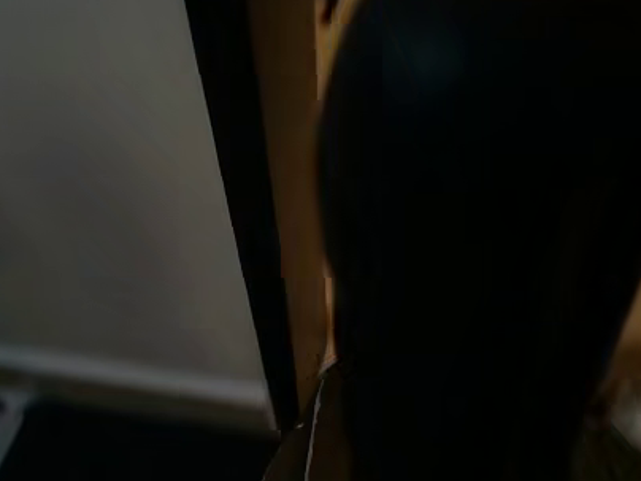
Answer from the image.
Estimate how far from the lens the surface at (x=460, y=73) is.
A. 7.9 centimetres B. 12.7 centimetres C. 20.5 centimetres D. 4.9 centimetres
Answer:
A.
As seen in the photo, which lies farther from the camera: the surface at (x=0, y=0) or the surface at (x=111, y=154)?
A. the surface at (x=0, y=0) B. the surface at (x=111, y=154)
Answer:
B.
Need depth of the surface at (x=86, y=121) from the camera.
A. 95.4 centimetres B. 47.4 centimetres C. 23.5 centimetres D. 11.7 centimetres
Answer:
B.
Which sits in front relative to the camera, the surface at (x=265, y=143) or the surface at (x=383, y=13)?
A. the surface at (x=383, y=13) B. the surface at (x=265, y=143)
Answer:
A.
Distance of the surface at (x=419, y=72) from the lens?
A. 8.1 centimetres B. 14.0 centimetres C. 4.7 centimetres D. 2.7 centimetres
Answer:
A.
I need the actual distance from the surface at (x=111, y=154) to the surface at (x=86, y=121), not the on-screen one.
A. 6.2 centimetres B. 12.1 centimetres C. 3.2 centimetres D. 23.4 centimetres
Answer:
C.
